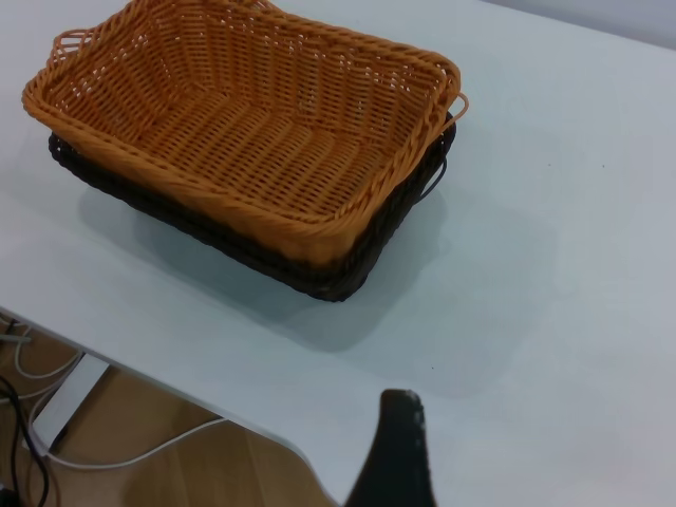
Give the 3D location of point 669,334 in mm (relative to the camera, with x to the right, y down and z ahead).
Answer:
(243, 55, 469)

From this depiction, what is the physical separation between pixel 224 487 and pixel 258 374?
2.621ft

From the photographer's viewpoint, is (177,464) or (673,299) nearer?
(673,299)

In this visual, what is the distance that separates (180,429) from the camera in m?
1.237

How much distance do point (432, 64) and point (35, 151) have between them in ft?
1.206

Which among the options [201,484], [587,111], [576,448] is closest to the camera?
[576,448]

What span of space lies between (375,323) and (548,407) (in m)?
0.133

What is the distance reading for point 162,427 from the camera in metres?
1.239

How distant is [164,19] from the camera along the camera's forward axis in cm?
56.8

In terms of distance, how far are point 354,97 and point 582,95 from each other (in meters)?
0.220

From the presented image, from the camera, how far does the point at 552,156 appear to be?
56.1 cm

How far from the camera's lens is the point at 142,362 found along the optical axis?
1.553 ft

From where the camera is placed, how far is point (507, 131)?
579 millimetres

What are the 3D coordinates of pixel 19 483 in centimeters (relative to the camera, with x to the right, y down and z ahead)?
(-58.0, 41.7, 120.2)

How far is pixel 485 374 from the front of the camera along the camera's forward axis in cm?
45.7

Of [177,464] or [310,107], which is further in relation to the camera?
[177,464]

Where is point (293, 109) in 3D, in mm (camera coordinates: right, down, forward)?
(-35, -135, 580)

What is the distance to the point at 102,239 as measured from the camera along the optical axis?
21.24 inches

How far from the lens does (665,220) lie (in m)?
0.522

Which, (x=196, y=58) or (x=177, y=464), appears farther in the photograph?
(x=177, y=464)

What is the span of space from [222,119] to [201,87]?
44 mm

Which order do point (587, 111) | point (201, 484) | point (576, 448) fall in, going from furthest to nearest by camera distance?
1. point (201, 484)
2. point (587, 111)
3. point (576, 448)

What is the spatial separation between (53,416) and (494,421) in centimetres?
105.9
